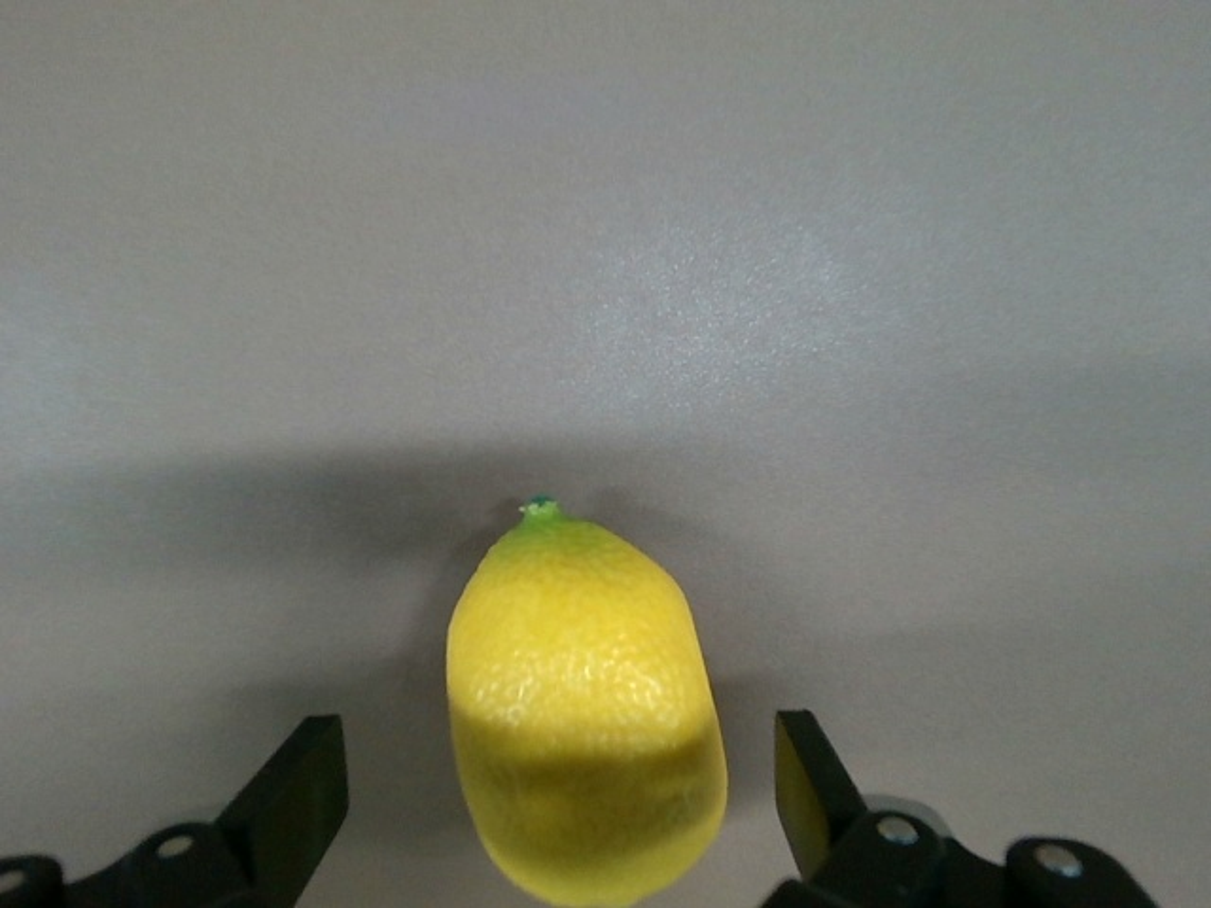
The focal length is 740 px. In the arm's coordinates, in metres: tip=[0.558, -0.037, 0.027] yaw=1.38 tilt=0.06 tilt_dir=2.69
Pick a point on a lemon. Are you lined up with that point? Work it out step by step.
Lemon: pixel (583, 710)
Going straight down, the gripper lands at: (561, 723)
Error right in the picture ≈ 0.005 m
Error up in the picture ≈ 0.014 m
Picture right, in the arm's axes = (cos(yaw), sin(yaw)) = (cos(1.38), sin(1.38)) = (0.190, 0.982)
Picture up, in the arm's axes = (-sin(yaw), cos(yaw)) = (-0.982, 0.190)
Move = error right · picture right + error up · picture up = 0.005 · (0.190, 0.982) + 0.014 · (-0.982, 0.190) = (-0.013, 0.008) m
Goal = tip + move = (0.558, -0.037) + (-0.013, 0.008) = (0.545, -0.029) m
Length of the move = √((-0.013)² + 0.008²) = 0.015 m
Lined up (within 0.02 m)? 0.015 < 0.02, so yes
